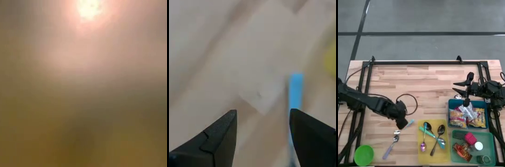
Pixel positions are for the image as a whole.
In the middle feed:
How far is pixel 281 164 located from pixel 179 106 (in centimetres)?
14.2

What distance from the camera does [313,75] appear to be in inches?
8.85

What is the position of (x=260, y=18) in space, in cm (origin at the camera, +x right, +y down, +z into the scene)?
(1.0, -8.2, 21.8)

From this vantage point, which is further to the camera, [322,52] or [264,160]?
[322,52]

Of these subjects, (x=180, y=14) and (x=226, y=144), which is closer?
(x=226, y=144)

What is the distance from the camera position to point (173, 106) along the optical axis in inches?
7.64

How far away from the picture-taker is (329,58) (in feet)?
0.751

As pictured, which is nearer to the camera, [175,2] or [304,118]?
[304,118]

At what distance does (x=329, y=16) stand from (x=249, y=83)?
144 millimetres

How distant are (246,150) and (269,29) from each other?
0.153 m

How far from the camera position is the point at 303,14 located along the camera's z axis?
0.228 m

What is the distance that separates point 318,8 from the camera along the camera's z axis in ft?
0.761

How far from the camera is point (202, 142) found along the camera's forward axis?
6.4cm

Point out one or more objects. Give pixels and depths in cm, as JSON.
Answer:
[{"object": "blue handle", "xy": [295, 92], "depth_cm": 20.6}]

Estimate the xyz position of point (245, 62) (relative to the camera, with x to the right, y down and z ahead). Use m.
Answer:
(-0.008, -0.026, 0.211)

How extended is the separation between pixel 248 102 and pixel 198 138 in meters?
0.142

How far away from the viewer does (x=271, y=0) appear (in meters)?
0.222

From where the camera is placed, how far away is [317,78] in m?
0.226
